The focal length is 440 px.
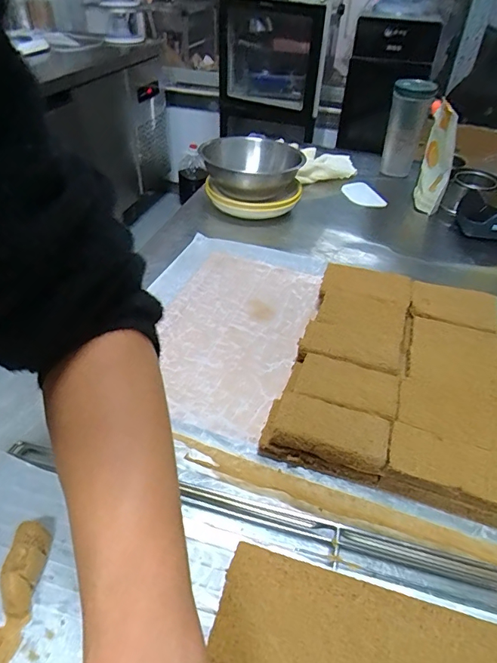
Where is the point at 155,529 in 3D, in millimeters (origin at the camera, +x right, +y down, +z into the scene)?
(-49, 105, 236)

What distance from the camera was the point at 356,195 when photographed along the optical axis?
36.64 inches

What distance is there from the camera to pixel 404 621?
30.2 centimetres

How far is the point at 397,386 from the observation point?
467 mm

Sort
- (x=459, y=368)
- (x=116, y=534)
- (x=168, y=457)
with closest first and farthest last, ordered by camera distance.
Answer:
(x=116, y=534) < (x=168, y=457) < (x=459, y=368)

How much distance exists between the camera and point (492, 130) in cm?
205.3

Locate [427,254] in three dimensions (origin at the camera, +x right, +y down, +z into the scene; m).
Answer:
(0.328, -0.141, 0.814)

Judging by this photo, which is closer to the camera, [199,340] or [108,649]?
[108,649]

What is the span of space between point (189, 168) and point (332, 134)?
801mm

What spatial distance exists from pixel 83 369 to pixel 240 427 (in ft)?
0.73

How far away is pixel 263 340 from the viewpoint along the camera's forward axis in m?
0.56

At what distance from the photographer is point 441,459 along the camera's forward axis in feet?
1.33

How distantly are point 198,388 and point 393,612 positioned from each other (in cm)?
27.6

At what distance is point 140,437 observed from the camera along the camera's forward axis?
259 mm

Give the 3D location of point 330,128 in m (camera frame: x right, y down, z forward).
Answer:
(0.422, -1.045, 2.285)

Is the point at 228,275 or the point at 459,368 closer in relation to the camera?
the point at 459,368

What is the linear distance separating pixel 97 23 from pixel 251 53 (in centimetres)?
91.5

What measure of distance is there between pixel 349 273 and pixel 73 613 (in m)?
0.49

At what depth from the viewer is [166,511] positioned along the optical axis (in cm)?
24.6

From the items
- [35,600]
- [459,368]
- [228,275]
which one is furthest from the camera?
[228,275]

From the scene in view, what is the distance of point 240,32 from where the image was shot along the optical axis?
1.97m

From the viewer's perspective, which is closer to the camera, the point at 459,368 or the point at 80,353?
the point at 80,353

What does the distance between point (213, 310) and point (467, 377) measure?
317 millimetres
